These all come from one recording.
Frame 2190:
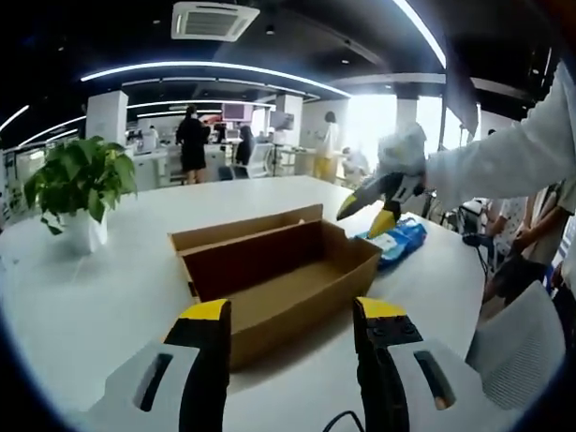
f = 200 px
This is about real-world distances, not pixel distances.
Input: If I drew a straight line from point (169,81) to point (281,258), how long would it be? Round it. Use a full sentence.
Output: distance from point (169,81) to point (281,258) is roughly 5.6 meters
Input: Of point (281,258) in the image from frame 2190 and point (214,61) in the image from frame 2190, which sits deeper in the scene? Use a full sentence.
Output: Looking at point (281,258) in the image from frame 2190 and point (214,61) in the image from frame 2190, the one further back is point (214,61) in the image from frame 2190.
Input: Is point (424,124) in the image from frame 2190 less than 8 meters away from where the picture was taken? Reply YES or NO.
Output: YES
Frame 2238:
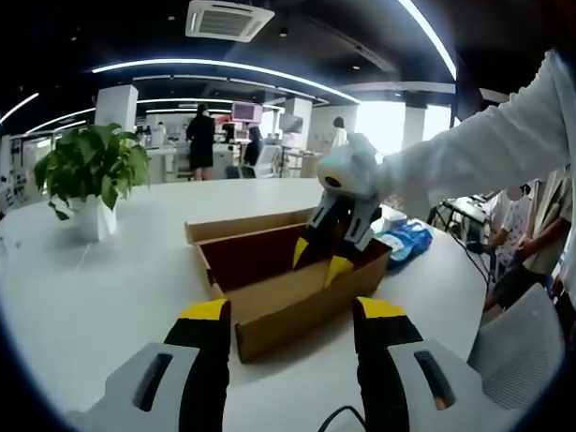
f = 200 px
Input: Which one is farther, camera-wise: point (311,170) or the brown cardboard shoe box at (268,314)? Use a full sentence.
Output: Of point (311,170) and the brown cardboard shoe box at (268,314), the one with the larger depth is point (311,170).
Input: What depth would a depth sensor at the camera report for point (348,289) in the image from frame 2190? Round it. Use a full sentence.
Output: By my estimate, point (348,289) in the image from frame 2190 is 0.3 meters from the camera.
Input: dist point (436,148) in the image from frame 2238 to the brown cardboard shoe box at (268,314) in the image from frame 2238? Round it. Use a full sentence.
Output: Point (436,148) in the image from frame 2238 and the brown cardboard shoe box at (268,314) in the image from frame 2238 are 0.3 meters apart.
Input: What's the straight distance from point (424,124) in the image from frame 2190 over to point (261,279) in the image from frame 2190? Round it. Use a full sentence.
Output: The distance of point (424,124) in the image from frame 2190 from point (261,279) in the image from frame 2190 is about 5.0 meters.
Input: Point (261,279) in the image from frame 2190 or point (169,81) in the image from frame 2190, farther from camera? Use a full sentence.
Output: Of point (261,279) in the image from frame 2190 and point (169,81) in the image from frame 2190, the one farther from the camera is point (169,81) in the image from frame 2190.
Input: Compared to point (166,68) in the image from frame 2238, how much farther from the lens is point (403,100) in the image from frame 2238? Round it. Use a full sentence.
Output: The depth gap between point (166,68) in the image from frame 2238 and the farther point (403,100) in the image from frame 2238 is 0.9 meters.
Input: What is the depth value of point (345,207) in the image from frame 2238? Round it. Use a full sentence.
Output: From where the picture was taken, point (345,207) in the image from frame 2238 is about 0.3 meters away.
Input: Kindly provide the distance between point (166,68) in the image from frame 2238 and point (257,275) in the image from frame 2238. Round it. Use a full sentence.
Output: The actual distance between point (166,68) in the image from frame 2238 and point (257,275) in the image from frame 2238 is close to 5.2 meters.
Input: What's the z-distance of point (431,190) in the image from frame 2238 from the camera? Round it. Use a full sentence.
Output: From where the picture was taken, point (431,190) in the image from frame 2238 is about 0.2 meters away.
